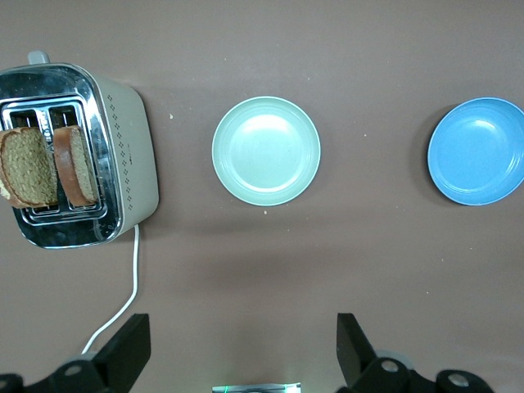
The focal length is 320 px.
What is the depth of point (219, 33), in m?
0.566
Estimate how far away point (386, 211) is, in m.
0.627
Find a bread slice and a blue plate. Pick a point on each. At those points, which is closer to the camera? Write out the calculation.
Bread slice: pixel (28, 172), depth: about 41.3 cm
Blue plate: pixel (476, 151), depth: about 59.8 cm
Comparison: 41.3 < 59.8
Closer to the camera: bread slice
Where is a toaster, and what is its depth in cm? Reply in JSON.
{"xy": [47, 96], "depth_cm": 40.8}
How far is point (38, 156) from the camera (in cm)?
42.8
